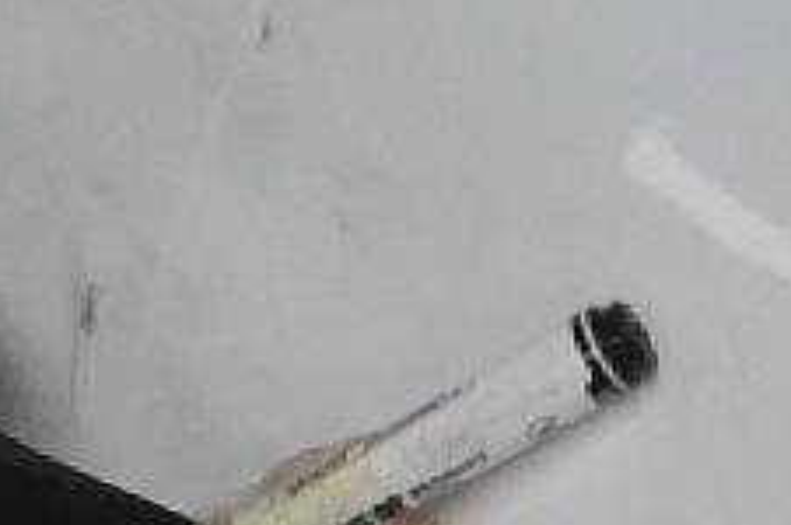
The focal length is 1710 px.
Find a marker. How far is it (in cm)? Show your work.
Pixel: (320, 509)
Opposite edges: (350, 443), (393, 520)
Span in the image = √((393 - 350)² + (520 - 443)²) = 88 px
True span ≈ 1.7 cm
Depth = focal length × true span / span in the image = 1710 × 1.7 / 88 = 33.0 cm
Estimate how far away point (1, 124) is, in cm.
40.9
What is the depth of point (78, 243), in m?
0.385
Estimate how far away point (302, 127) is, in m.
0.349
